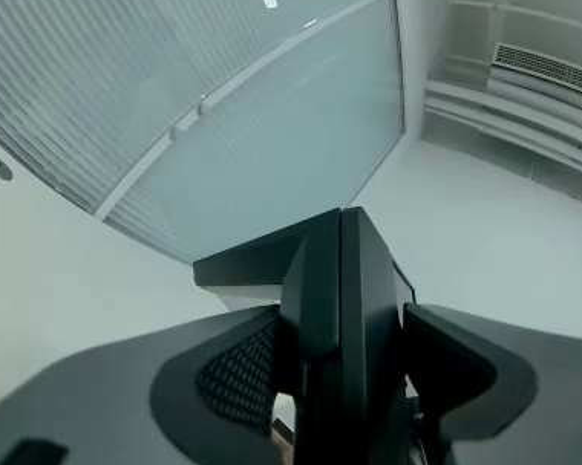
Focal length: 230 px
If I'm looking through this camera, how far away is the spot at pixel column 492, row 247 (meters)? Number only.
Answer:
1.169
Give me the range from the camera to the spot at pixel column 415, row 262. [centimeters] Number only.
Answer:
133.5
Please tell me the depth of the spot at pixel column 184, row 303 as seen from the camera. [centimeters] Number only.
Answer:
77.9
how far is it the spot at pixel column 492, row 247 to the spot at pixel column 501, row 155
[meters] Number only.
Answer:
0.999
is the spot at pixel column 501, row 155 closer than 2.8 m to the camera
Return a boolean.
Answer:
True
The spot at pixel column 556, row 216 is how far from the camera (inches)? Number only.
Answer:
40.2
